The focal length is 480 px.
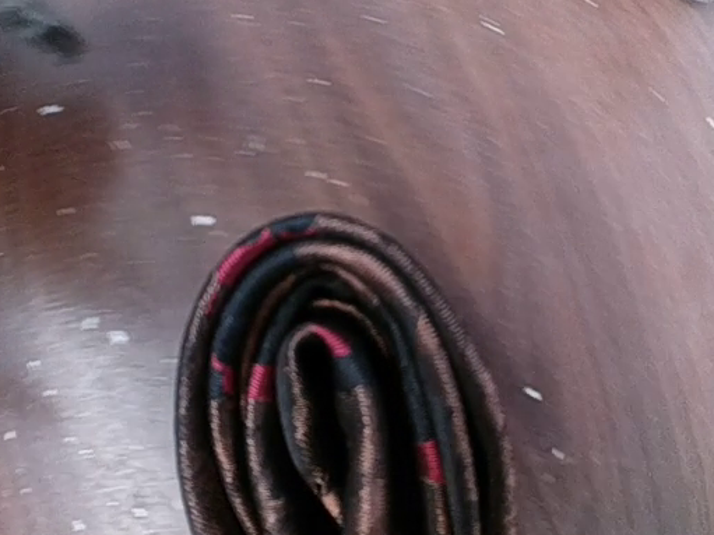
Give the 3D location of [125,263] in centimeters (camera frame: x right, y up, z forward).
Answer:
(-6.8, 0.1, 12.8)

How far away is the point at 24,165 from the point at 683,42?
0.929 ft

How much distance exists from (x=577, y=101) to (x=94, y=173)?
0.556ft

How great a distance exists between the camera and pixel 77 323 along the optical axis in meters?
0.123

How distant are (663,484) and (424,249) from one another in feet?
0.391

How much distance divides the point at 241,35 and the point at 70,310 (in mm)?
105

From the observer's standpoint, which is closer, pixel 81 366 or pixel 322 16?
pixel 81 366

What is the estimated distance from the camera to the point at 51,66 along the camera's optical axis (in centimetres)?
13.8

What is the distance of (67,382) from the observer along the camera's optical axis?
119 mm

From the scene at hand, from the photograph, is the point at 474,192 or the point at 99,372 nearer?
the point at 99,372

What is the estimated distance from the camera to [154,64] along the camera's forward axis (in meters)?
0.142

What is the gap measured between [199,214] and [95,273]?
3.6 cm

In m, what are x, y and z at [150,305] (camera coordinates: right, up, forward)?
(-0.059, -0.011, 0.126)

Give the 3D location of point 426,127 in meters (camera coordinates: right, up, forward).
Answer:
(0.022, 0.045, 0.146)

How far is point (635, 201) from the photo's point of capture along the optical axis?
0.150 meters

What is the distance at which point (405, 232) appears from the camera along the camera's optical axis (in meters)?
0.138

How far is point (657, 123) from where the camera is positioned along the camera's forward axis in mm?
159

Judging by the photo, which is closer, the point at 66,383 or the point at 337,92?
the point at 66,383

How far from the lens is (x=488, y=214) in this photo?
0.142 meters

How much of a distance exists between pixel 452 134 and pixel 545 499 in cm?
11.9

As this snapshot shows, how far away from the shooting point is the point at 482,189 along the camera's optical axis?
14.4cm
